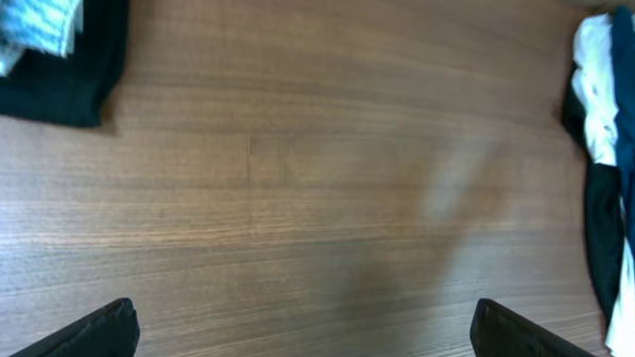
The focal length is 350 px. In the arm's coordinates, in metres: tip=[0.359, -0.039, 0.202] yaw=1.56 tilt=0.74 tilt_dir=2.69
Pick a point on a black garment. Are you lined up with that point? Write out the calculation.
Black garment: pixel (53, 91)
Spot straight below the gripper: (210, 279)
Error right in the image ~ -0.124 m
Error up in the image ~ 0.136 m
Image right, in the arm's axes = (cos(yaw), sin(yaw)) = (cos(1.56), sin(1.56)) = (0.011, 1.000)
Image up, in the arm's axes = (-sin(yaw), cos(yaw)) = (-1.000, 0.011)
Move = error right * image right + error up * image up = -0.124 * (0.011, 1.000) + 0.136 * (-1.000, 0.011) = (-0.137, -0.123) m
Goal = tip + move = (0.359, -0.039) + (-0.137, -0.123) = (0.222, -0.162) m
Distance to move = sqrt((-0.137)**2 + (-0.123)**2) = 0.184 m
Lined up (within 0.02 m)? 0.184 >= 0.02, so no
